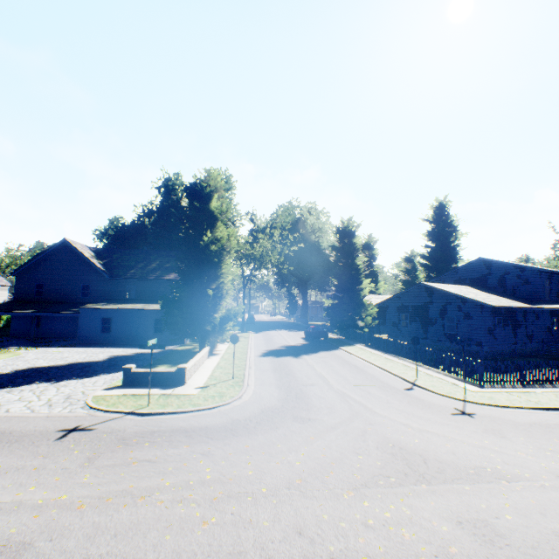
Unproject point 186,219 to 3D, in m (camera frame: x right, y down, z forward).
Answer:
(-7.90, -5.08, 23.73)

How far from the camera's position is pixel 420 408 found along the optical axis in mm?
11195

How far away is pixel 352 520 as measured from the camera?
17.1 feet

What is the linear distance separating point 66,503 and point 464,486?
27.5ft

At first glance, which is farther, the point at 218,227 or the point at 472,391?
the point at 218,227

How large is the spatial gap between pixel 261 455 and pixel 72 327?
3362cm

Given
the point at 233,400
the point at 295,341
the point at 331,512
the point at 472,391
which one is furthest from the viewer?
the point at 295,341

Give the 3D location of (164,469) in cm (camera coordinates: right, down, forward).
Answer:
(-274, 454, 668)

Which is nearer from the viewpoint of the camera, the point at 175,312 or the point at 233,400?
the point at 233,400

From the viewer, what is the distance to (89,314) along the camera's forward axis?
27469mm

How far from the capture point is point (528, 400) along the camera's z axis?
12234 millimetres

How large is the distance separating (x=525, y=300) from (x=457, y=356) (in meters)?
17.2

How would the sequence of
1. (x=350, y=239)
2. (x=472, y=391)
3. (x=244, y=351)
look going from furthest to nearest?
(x=350, y=239), (x=244, y=351), (x=472, y=391)

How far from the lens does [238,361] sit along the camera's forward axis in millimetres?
19547

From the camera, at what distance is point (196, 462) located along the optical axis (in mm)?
6996

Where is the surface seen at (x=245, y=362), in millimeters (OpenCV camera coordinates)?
(-2324, 5703, 19312)

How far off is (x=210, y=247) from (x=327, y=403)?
15739 millimetres

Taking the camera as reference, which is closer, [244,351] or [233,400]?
[233,400]

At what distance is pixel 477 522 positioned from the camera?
17.1ft

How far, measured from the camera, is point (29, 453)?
7238 mm

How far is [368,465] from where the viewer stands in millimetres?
7023

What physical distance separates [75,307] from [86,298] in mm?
2880

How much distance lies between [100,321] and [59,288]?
9.43 metres
